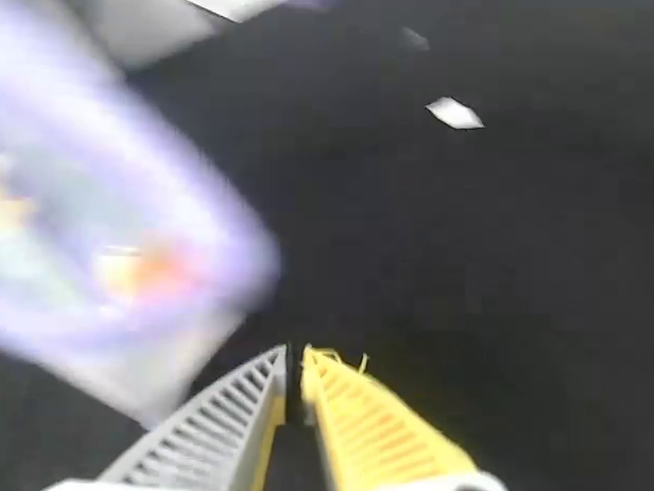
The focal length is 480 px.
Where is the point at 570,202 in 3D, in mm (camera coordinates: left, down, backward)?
(-144, -26, -289)

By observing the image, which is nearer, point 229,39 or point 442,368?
point 442,368

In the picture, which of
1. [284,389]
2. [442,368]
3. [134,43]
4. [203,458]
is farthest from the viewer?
[134,43]

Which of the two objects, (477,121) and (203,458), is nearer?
(203,458)

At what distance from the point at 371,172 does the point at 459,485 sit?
26.1 centimetres

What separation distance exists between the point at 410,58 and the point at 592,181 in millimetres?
173

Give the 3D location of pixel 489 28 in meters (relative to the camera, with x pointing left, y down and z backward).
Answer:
(-0.135, -0.180, -0.402)

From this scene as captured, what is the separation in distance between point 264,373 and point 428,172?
228mm

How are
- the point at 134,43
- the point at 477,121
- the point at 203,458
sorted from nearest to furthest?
1. the point at 203,458
2. the point at 477,121
3. the point at 134,43

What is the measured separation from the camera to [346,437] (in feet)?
0.305

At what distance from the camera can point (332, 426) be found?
3.81 inches

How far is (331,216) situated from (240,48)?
215mm

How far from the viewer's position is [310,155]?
33.8 centimetres

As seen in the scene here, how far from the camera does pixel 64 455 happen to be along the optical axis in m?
0.234

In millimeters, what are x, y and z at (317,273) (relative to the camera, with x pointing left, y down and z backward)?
(5, 16, -280)

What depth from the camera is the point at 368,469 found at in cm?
8.4

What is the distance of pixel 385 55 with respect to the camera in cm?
39.7

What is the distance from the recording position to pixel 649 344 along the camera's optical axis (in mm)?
235

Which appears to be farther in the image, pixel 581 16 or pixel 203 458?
pixel 581 16

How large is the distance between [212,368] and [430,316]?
118mm

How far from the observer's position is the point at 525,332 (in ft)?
0.805

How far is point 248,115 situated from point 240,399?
302 millimetres

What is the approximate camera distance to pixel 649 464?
205 mm
